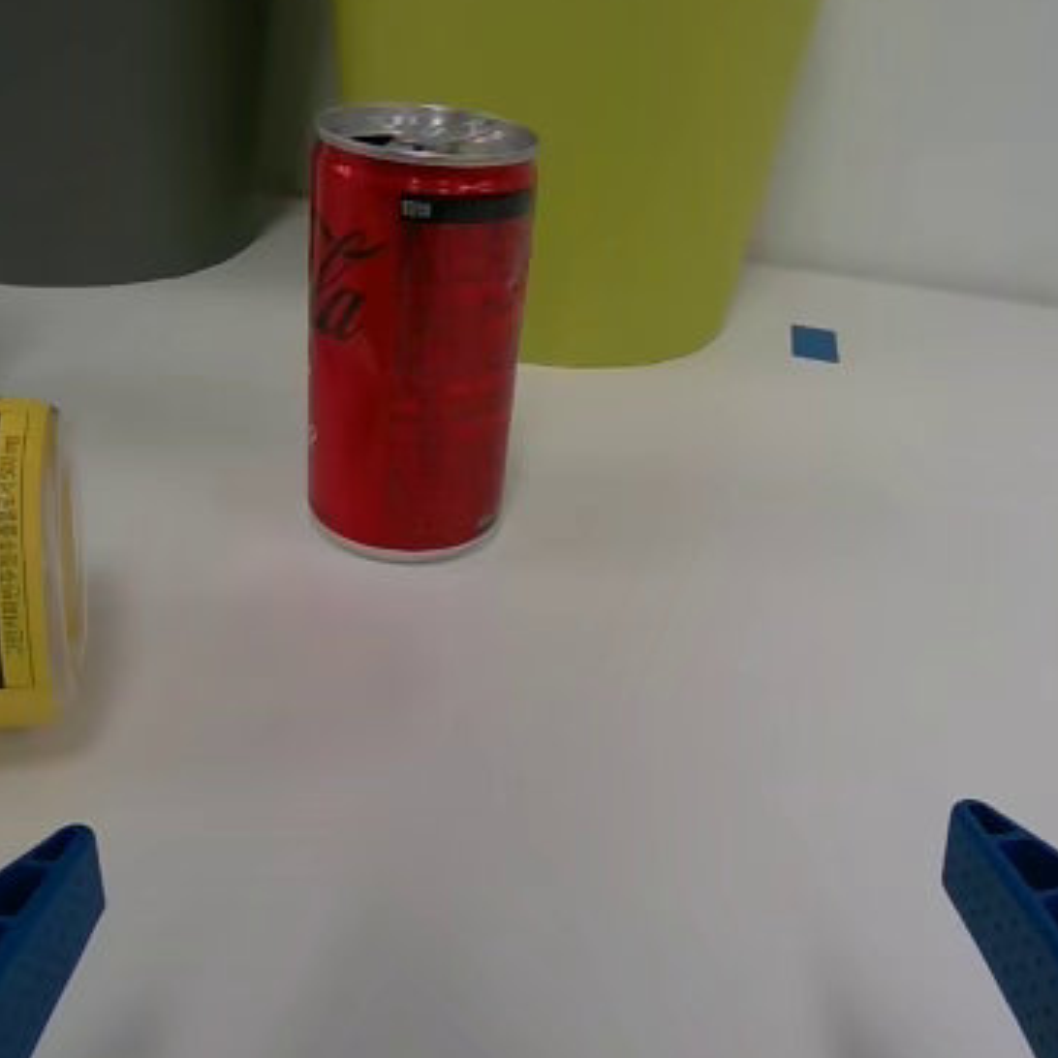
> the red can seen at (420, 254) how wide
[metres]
0.050
